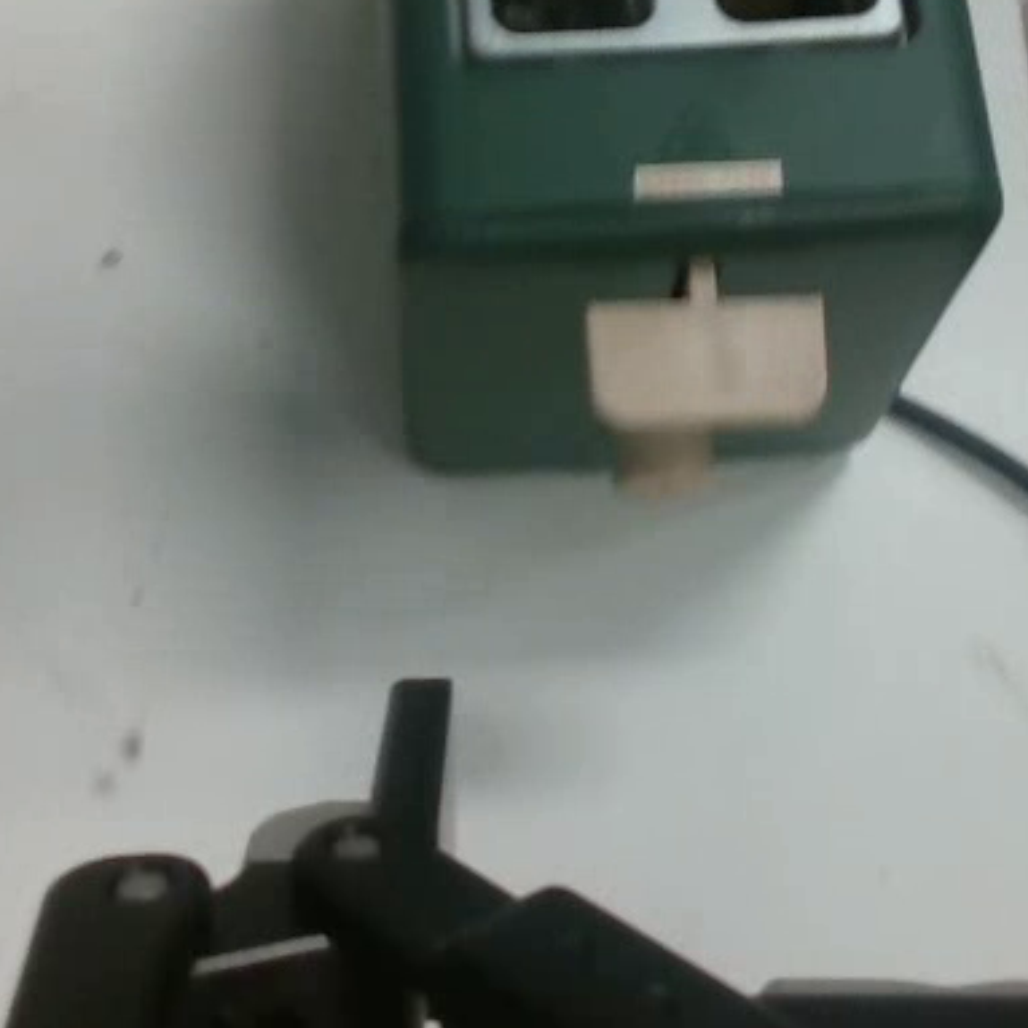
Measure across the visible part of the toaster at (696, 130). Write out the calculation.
Physical size ≈ 12.8 cm
Opposite edges: (399, 145), (986, 117)
Size in the image = sqrt((986 - 399)^2 + (145 - 117)^2) = 588 px
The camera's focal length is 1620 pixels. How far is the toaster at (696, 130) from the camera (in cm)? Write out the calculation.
Distance = focal length * physical size / size in the image = 1620 * 12.8 / 588 = 35.3 cm
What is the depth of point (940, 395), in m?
0.505
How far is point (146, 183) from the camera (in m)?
0.520
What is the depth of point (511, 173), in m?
0.347
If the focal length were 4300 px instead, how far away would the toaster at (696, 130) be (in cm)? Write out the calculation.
Distance = focal length * physical size / size in the image = 4300 * 12.8 / 588 = 93.6 cm
